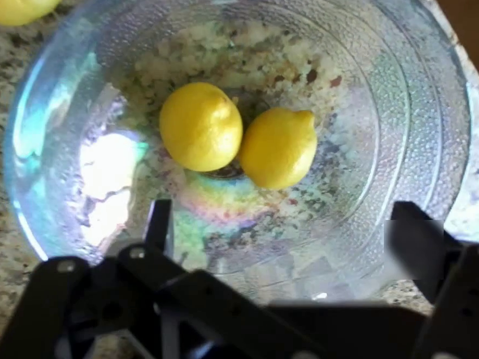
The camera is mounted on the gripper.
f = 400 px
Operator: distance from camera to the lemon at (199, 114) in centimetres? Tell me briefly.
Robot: 27.5 cm, roughly.
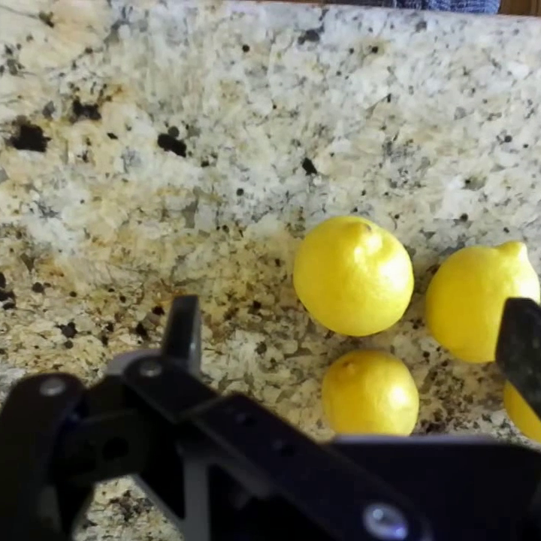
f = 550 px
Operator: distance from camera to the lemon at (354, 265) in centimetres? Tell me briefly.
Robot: 27.9 cm, roughly.
